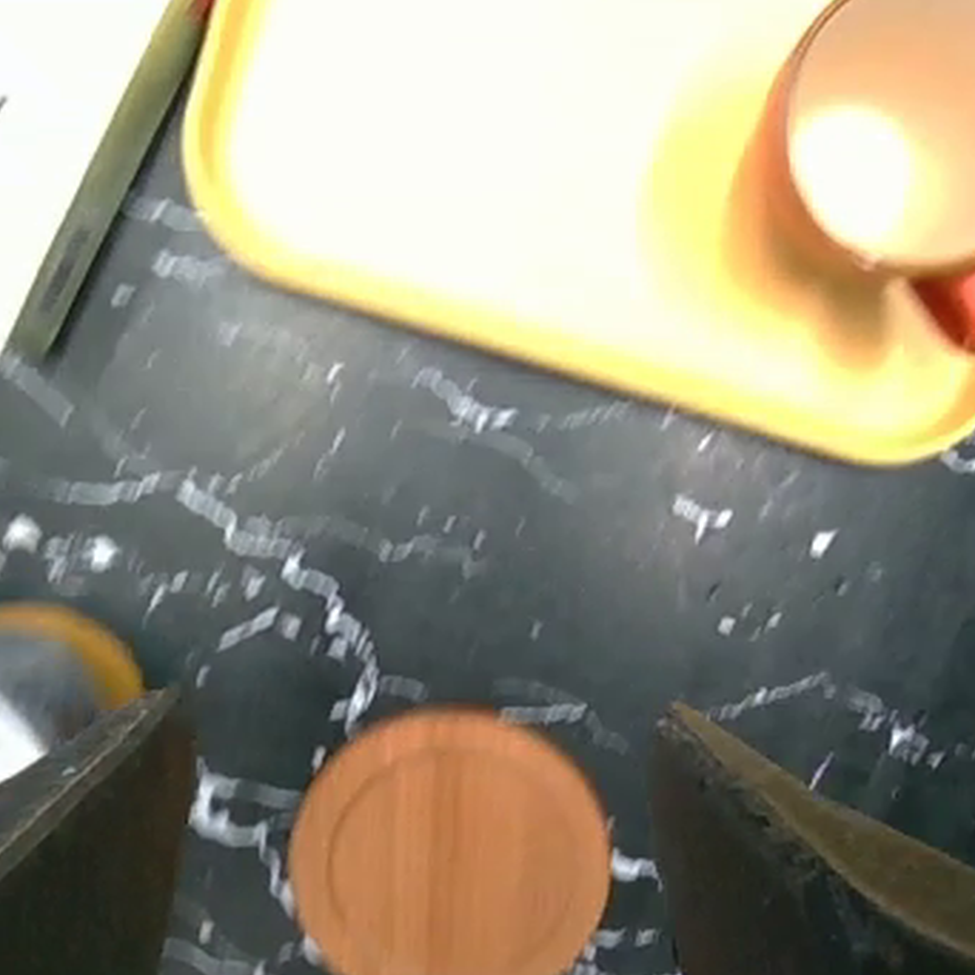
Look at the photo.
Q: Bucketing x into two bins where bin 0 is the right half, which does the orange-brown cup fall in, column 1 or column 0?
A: column 0
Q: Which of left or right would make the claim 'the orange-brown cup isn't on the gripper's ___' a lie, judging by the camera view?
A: right
